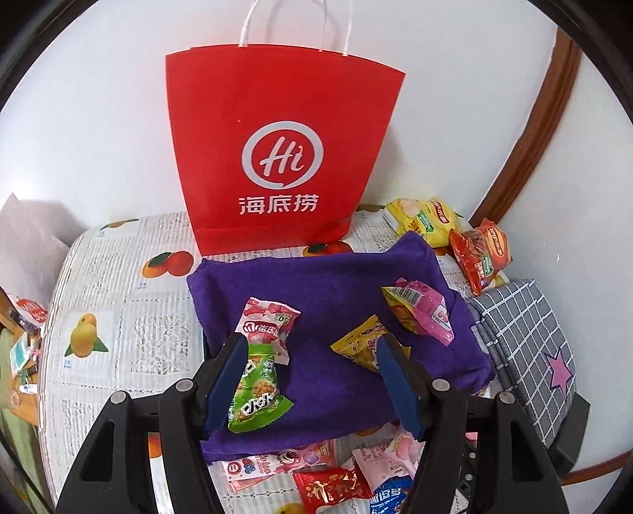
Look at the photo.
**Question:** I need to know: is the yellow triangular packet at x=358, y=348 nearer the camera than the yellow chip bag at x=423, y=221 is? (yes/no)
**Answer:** Yes.

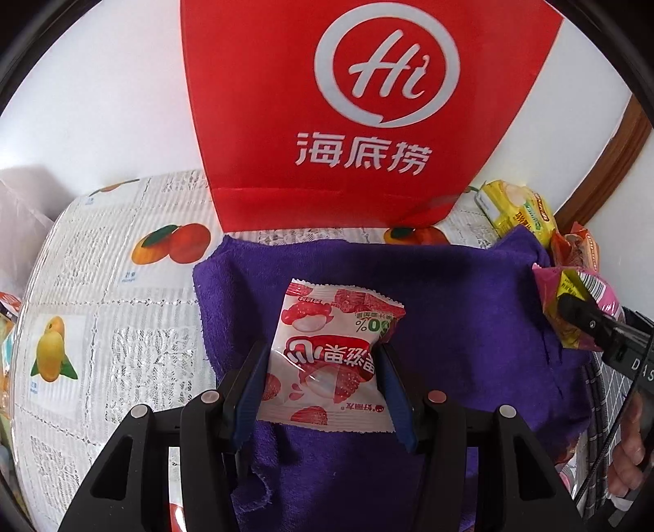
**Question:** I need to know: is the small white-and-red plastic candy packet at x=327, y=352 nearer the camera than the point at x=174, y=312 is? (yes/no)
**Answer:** Yes.

